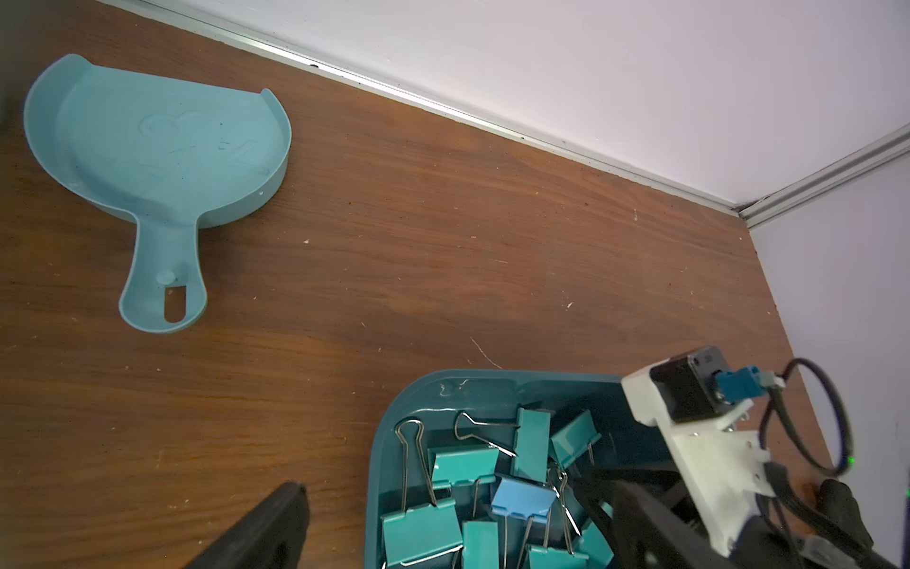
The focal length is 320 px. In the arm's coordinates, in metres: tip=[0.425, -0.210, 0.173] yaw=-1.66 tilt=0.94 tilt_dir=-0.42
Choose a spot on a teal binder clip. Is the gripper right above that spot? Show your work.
Teal binder clip: pixel (422, 532)
Where the gripper would land: (366, 463)
Gap right in the picture ≈ 0.038 m
Gap up in the picture ≈ -0.039 m
Picture right, in the arm's axes = (cos(yaw), sin(yaw)) = (cos(-1.66), sin(-1.66)) = (-0.089, -0.996)
Picture up, in the arm's axes = (-sin(yaw), cos(yaw)) = (0.996, -0.089)
Move = gap right * picture right + gap up * picture up = 0.038 * (-0.089, -0.996) + (-0.039) * (0.996, -0.089) = (-0.042, -0.034) m
Goal = tip + move = (0.425, -0.210) + (-0.042, -0.034) = (0.383, -0.244) m
Distance to move = sqrt((-0.042)^2 + (-0.034)^2) = 0.054 m
Lined up (within 0.02 m)? 0.054 >= 0.02, so no
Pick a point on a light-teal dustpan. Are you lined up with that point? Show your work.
Light-teal dustpan: pixel (172, 151)
Where the gripper would land: (366, 463)
Gap right in the picture ≈ -0.162 m
Gap up in the picture ≈ 0.195 m
Picture right, in the arm's axes = (cos(yaw), sin(yaw)) = (cos(-1.66), sin(-1.66)) = (-0.089, -0.996)
Picture up, in the arm's axes = (-sin(yaw), cos(yaw)) = (0.996, -0.089)
Move = gap right * picture right + gap up * picture up = -0.162 * (-0.089, -0.996) + 0.195 * (0.996, -0.089) = (0.209, 0.144) m
Goal = tip + move = (0.425, -0.210) + (0.209, 0.144) = (0.634, -0.066) m
Distance to move = sqrt(0.209^2 + 0.144^2) = 0.254 m
Lined up (within 0.02 m)? 0.254 >= 0.02, so no
